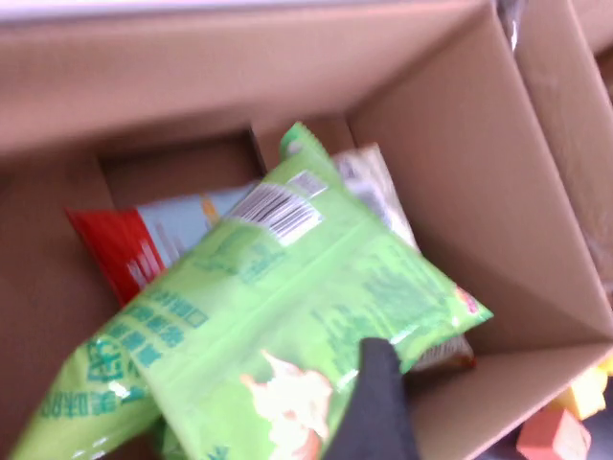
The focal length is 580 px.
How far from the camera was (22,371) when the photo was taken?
286mm

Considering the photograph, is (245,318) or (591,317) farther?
(591,317)

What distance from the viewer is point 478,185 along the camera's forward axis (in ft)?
1.225

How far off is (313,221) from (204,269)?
52 millimetres

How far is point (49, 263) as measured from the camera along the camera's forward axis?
310 mm

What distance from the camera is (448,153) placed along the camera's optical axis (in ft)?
1.269

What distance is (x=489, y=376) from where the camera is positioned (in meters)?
0.341

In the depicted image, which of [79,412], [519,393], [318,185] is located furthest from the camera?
[519,393]

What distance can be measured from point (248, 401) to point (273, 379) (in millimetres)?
12

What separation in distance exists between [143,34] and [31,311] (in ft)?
0.512

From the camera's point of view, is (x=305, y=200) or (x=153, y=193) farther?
(x=153, y=193)

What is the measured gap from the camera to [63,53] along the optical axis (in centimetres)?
21.8

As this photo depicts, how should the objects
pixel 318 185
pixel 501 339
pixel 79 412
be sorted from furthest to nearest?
pixel 501 339, pixel 318 185, pixel 79 412

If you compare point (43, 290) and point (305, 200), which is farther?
point (43, 290)

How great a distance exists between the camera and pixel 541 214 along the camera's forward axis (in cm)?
34.3

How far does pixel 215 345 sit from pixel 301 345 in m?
0.034

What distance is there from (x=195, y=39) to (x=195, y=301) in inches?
4.54

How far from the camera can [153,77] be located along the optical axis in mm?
266

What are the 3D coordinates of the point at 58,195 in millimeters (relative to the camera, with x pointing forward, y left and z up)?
(323, 135, 24)

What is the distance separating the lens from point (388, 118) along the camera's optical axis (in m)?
0.417

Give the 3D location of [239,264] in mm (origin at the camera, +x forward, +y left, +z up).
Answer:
(220, 24, -10)

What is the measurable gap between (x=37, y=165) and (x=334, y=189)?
6.76 inches

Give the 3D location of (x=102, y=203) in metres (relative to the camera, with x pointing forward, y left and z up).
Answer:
(0.334, 0.116, 0.020)
